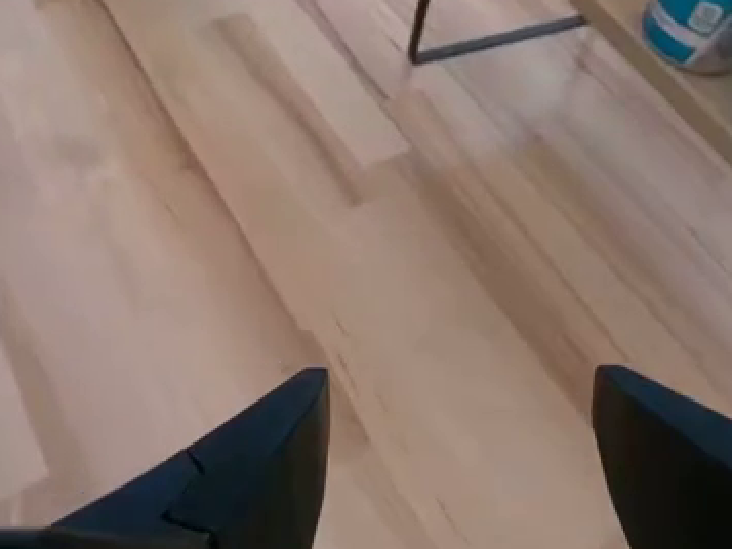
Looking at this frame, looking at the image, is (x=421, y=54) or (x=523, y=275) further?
(x=421, y=54)

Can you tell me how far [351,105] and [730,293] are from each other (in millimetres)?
290

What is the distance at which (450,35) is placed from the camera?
0.54 meters

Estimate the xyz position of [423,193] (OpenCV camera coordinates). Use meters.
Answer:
(0.039, -0.054, 0.443)

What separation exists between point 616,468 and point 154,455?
0.28 m

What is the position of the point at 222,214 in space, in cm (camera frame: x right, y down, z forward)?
(-8.6, -3.7, 41.2)

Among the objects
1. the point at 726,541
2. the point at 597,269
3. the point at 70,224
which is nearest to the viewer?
the point at 726,541

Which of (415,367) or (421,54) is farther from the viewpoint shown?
(421,54)

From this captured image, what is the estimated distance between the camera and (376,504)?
0.33m

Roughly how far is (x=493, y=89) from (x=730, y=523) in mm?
478

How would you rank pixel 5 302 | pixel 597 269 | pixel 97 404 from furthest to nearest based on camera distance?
pixel 597 269
pixel 5 302
pixel 97 404

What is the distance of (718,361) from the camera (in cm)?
39.7

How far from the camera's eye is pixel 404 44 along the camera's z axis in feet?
1.73

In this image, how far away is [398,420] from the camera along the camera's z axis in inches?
13.84

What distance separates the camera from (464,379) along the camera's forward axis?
370 mm

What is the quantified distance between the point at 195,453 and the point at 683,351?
1.278 ft

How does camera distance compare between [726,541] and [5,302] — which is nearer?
[726,541]

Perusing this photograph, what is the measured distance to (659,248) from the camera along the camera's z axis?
1.451 feet

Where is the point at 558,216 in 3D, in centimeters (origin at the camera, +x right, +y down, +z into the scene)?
(13.1, -4.0, 44.8)

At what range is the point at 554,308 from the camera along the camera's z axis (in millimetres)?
405

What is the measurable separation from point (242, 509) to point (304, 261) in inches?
13.27

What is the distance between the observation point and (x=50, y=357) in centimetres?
34.9

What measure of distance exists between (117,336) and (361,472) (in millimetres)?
147
